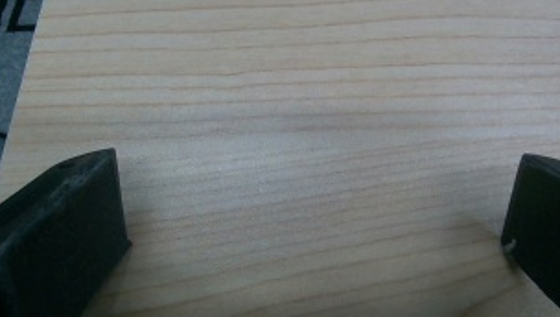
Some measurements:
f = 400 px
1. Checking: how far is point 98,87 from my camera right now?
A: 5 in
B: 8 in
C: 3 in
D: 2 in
A
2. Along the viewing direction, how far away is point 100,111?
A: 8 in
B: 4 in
B
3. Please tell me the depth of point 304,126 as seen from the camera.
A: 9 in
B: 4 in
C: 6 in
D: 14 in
B
